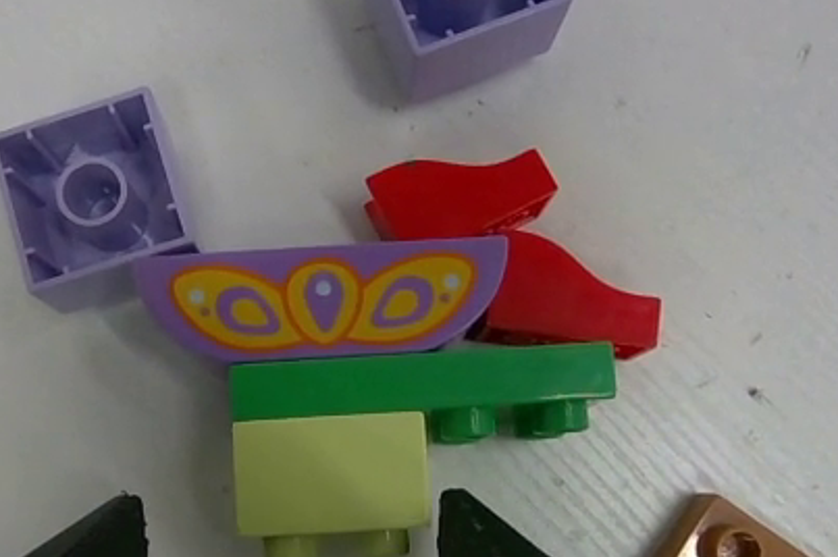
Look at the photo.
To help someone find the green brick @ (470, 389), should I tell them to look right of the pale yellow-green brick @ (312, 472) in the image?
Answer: yes
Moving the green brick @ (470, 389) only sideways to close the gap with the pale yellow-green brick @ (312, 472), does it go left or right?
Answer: left
